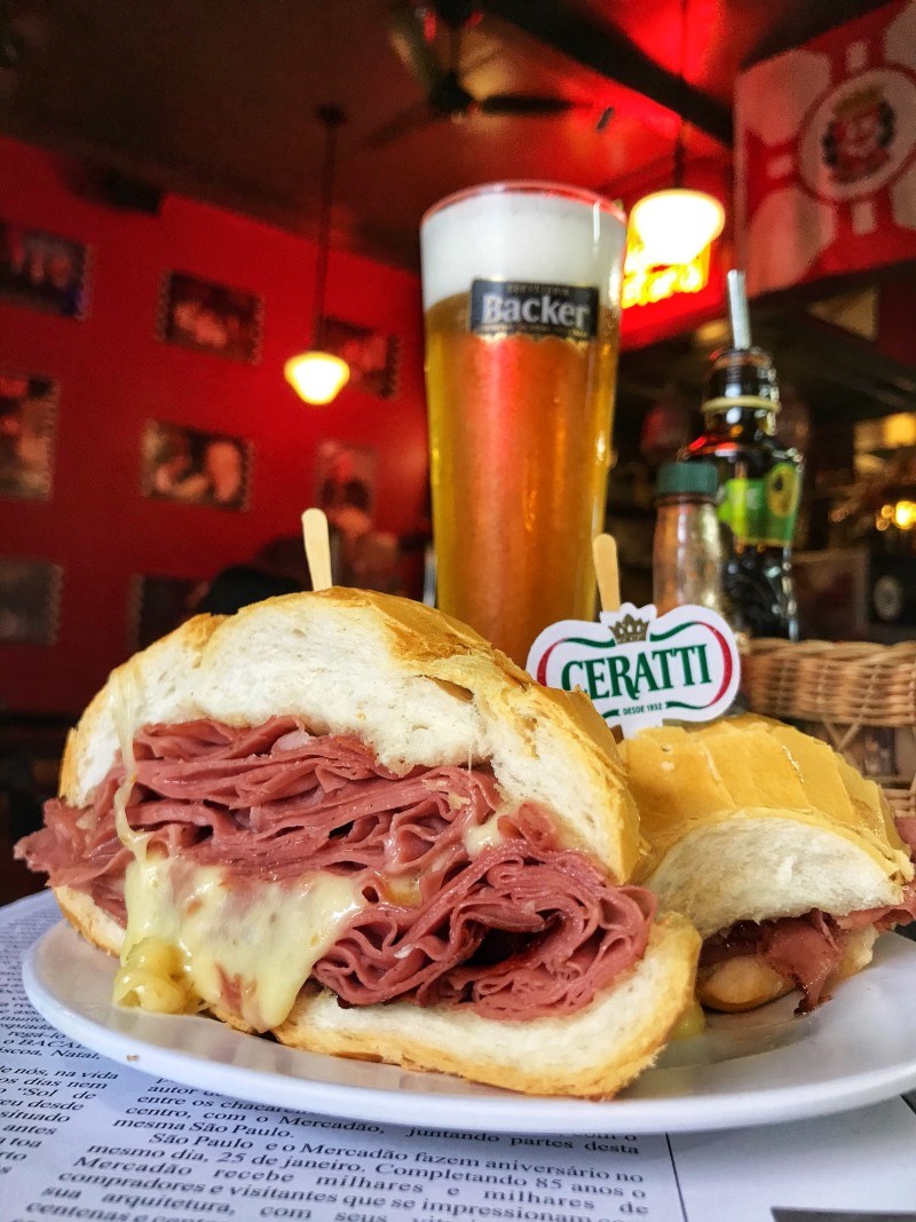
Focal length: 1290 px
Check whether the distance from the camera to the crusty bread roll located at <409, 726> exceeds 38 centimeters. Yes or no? no
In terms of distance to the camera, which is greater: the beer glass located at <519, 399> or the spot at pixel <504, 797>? beer glass located at <519, 399>
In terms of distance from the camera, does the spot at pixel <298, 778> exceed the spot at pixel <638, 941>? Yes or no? yes
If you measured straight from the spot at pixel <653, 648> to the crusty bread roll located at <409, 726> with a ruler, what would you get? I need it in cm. 9.0
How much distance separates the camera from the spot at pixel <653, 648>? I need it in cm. 34.2
